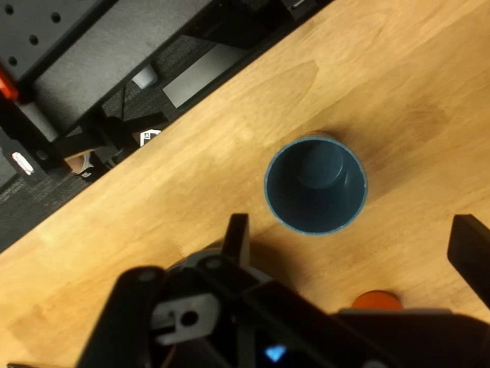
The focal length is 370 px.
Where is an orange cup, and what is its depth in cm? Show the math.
Position in the image: (377, 300)
Edges: (355, 298), (400, 300)
Apparent size = sqrt((400 - 355)^2 + (300 - 298)^2) = 45 px
Actual size: about 4.6 cm
Depth = focal length * actual size / apparent size = 370 * 4.6 / 45 = 37.8 cm
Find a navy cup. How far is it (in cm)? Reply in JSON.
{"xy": [315, 185], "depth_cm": 36.7}
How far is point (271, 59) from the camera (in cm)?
33.6
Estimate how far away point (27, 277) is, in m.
0.448
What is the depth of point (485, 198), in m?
0.350
